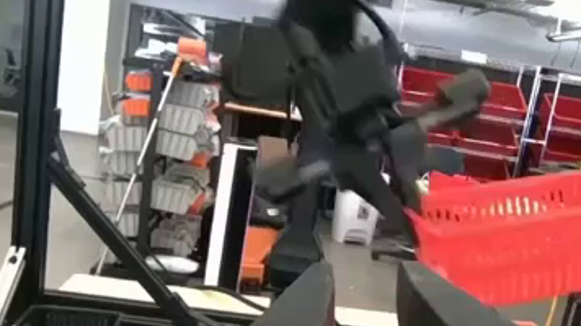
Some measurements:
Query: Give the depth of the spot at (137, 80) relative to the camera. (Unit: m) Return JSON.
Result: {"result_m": 2.56}
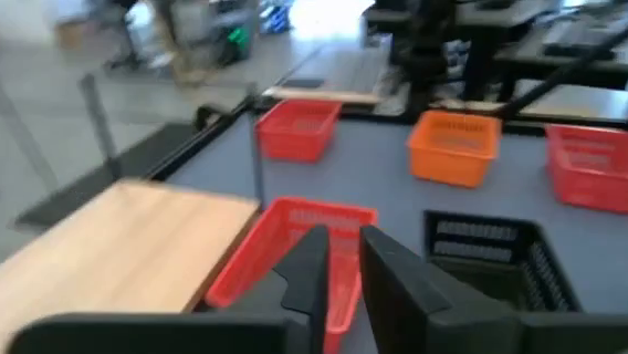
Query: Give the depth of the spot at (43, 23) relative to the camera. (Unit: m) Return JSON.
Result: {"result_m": 4.02}
